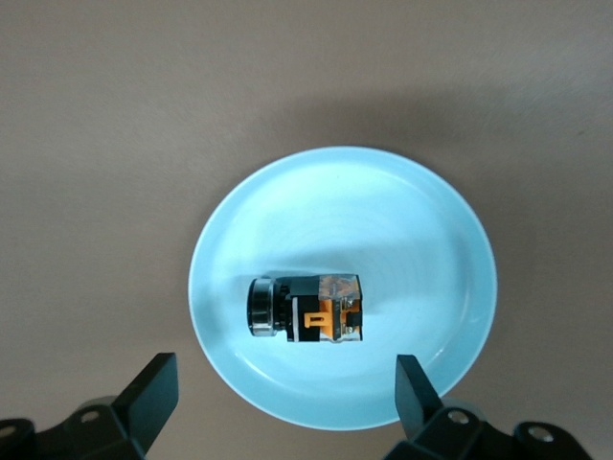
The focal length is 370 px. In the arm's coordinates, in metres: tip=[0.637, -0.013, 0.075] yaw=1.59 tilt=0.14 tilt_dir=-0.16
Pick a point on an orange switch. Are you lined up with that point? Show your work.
Orange switch: at (308, 309)
Going straight down, the gripper lands at: (293, 327)
Gap right in the picture: about 0.009 m
Gap up in the picture: about 0.010 m
Picture right, in the arm's axes = (cos(yaw), sin(yaw)) = (cos(1.59), sin(1.59)) = (-0.019, 1.000)
Picture up, in the arm's axes = (-sin(yaw), cos(yaw)) = (-1.000, -0.019)
Move = gap right * picture right + gap up * picture up = 0.009 * (-0.019, 1.000) + 0.010 * (-1.000, -0.019) = (-0.010, 0.009) m
Target = tip + move = (0.637, -0.013) + (-0.010, 0.009) = (0.627, -0.004) m
Length of the move = sqrt((-0.010)^2 + 0.009^2) = 0.013 m
Lined up (within 0.02 m)? 0.013 < 0.02, so yes
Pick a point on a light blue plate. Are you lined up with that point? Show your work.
Light blue plate: at (345, 211)
Going straight down, the gripper lands at: (293, 327)
Gap right in the picture: about 0.031 m
Gap up in the picture: about 0.060 m
Picture right, in the arm's axes = (cos(yaw), sin(yaw)) = (cos(1.59), sin(1.59)) = (-0.019, 1.000)
Picture up, in the arm's axes = (-sin(yaw), cos(yaw)) = (-1.000, -0.019)
Move = gap right * picture right + gap up * picture up = 0.031 * (-0.019, 1.000) + 0.060 * (-1.000, -0.019) = (-0.061, 0.030) m
Target = tip + move = (0.637, -0.013) + (-0.061, 0.030) = (0.576, 0.017) m
Length of the move = sqrt((-0.061)^2 + 0.030^2) = 0.068 m
Lined up (within 0.02 m)? 0.068 >= 0.02, so no
